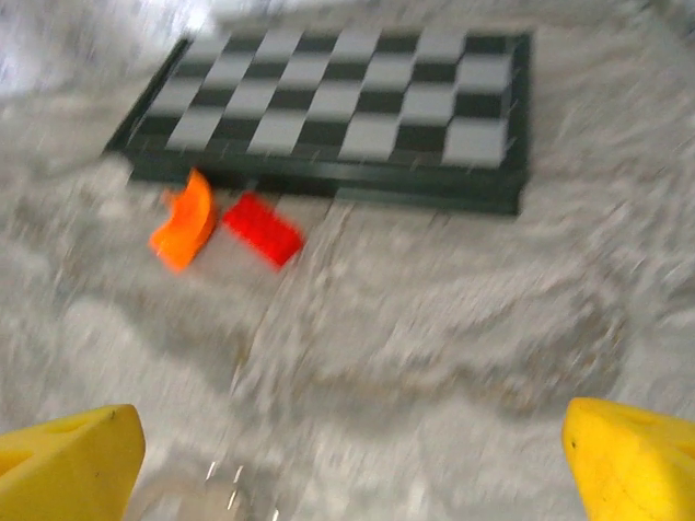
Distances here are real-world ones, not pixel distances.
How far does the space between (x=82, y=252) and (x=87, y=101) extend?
231mm

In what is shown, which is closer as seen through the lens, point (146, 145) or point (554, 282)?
point (554, 282)

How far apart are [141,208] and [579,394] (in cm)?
37.9

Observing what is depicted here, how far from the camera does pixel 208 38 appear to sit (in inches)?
17.70

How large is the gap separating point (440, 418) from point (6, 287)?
376 mm

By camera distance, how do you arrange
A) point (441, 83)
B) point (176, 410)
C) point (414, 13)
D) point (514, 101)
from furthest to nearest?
point (414, 13) → point (441, 83) → point (514, 101) → point (176, 410)

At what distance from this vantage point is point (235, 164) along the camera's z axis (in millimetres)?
348

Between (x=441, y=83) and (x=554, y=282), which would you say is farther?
(x=441, y=83)

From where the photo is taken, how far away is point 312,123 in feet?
1.165

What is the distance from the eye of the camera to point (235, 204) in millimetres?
350

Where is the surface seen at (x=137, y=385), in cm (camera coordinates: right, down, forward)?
(-14.9, 8.9, 30.1)

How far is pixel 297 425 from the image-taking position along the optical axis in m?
0.271

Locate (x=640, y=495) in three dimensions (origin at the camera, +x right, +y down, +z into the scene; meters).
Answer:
(0.050, 0.040, 0.071)

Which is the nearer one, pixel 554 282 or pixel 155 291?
pixel 554 282

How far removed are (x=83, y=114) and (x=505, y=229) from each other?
474 mm

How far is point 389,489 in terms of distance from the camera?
0.244m

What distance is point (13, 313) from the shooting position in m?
0.352

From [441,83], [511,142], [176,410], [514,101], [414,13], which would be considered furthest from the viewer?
[414,13]

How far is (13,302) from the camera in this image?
35.8cm

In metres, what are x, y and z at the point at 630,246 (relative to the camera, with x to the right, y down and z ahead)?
(0.200, -0.010, 0.299)

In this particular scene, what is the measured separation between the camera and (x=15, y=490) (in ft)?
0.203

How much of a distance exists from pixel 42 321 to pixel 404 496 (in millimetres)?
310

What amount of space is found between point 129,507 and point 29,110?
0.484 metres
